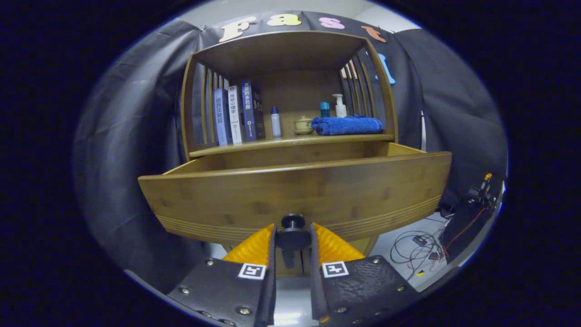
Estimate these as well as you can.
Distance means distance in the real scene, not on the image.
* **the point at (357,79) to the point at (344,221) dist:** 543 mm.
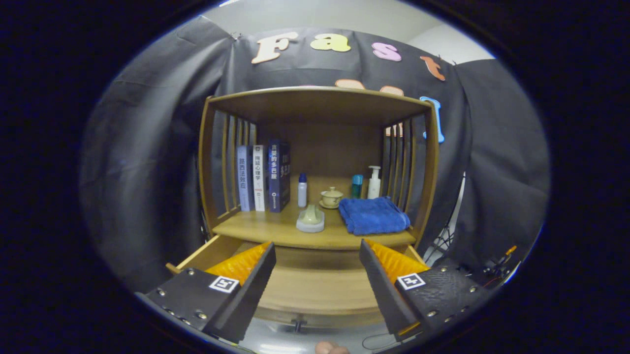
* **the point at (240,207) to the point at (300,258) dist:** 284 mm.
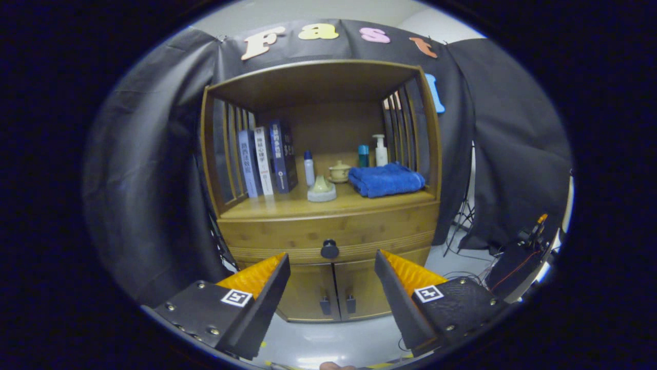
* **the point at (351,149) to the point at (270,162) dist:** 328 mm.
